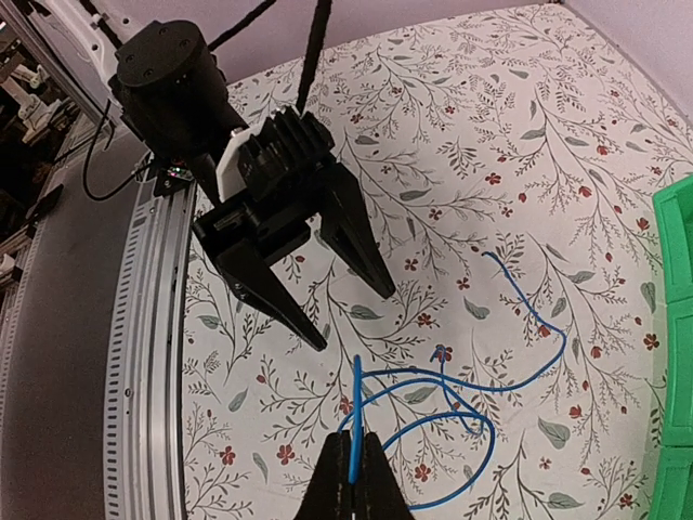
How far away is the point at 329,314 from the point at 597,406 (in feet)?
0.861

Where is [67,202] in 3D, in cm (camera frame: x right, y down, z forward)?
(-60.9, -12.0, 63.7)

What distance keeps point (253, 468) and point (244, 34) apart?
2.347 feet

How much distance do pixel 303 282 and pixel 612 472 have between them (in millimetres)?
347

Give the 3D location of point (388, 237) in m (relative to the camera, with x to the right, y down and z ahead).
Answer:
(0.041, -0.020, 0.378)

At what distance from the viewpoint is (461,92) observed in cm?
45.5

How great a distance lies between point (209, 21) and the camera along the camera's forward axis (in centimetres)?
57.2

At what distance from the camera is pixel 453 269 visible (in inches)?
13.48

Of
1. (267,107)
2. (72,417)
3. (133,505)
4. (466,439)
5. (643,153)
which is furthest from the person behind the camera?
(267,107)

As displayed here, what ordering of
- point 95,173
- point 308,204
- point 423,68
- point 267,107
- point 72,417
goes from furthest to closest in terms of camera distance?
point 95,173 → point 267,107 → point 423,68 → point 72,417 → point 308,204

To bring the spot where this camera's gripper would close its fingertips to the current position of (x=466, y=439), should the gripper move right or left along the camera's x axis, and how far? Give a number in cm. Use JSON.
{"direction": "right", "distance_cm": 9.6}

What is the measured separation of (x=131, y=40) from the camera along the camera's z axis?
0.590ft

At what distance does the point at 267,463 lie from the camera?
0.299 m

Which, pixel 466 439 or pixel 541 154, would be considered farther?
pixel 541 154

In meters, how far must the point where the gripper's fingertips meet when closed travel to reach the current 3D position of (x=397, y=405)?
0.221

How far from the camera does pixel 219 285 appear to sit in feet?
1.342

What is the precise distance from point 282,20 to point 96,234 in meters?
0.520

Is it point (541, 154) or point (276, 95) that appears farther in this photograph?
point (276, 95)

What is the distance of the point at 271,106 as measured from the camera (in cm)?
55.3

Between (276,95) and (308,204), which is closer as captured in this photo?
(308,204)

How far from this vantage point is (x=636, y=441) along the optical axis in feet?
0.716

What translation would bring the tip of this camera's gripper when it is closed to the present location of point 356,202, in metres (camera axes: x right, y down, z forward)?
(0.004, -0.086, 0.131)

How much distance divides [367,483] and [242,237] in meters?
0.175

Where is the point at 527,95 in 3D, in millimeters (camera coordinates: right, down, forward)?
(241, -216, 423)

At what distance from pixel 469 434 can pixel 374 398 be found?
0.088 m

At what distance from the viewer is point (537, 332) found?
11.47 inches

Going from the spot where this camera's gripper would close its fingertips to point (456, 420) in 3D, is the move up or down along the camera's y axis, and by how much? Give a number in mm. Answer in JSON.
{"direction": "down", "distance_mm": 83}
